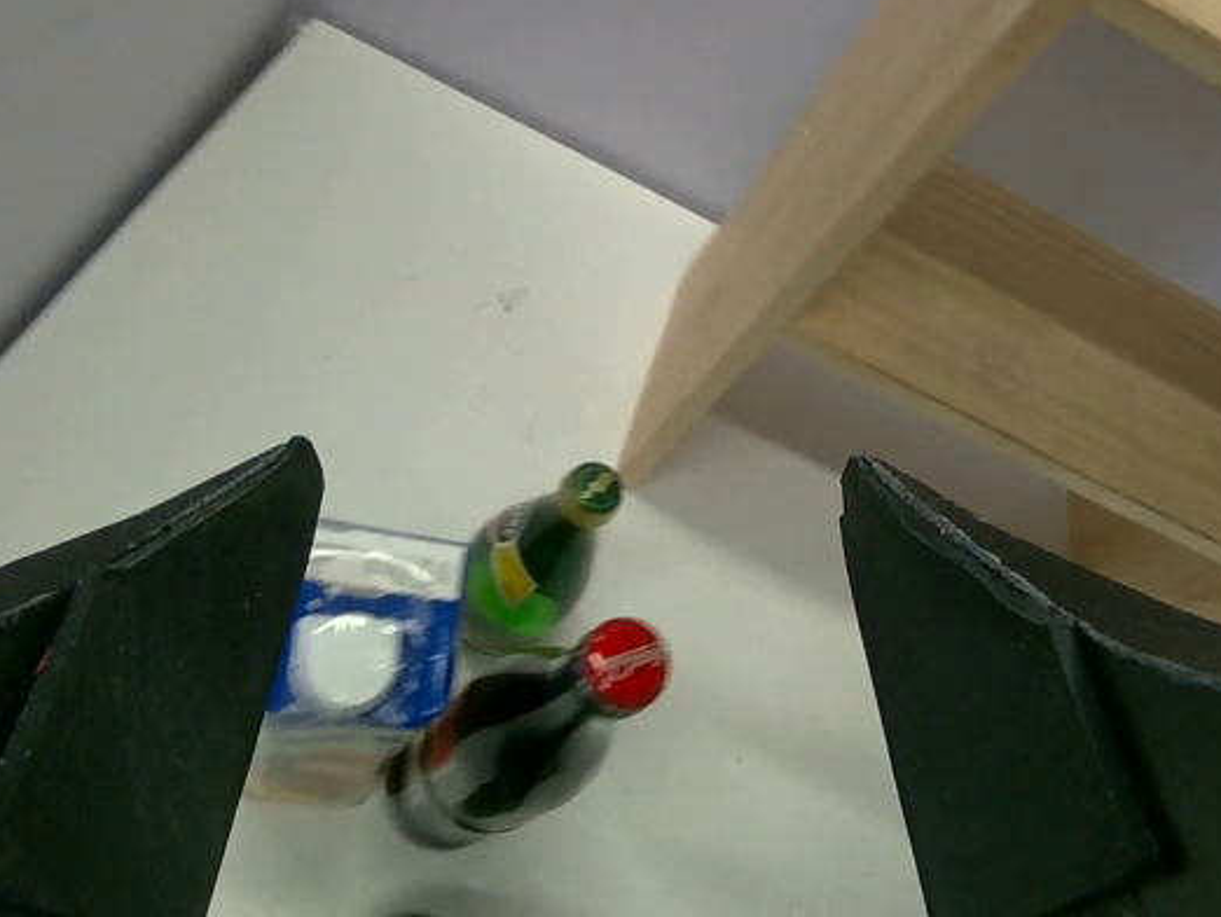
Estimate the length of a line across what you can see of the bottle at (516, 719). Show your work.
True size ≈ 5.5 cm
Endpoints: (477, 678), (580, 786)
Size in the image = √((580 − 477)² + (786 − 678)²) = 149 px
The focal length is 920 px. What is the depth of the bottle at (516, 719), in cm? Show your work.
Distance = focal length × true size / size in the image = 920 × 5.5 / 149 = 34.0 cm
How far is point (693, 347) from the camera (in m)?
0.582
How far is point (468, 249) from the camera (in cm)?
69.1
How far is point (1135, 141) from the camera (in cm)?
63.0
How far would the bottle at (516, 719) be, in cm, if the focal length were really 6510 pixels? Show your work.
Distance = focal length × true size / size in the image = 6510 × 5.5 / 149 = 240.3 cm
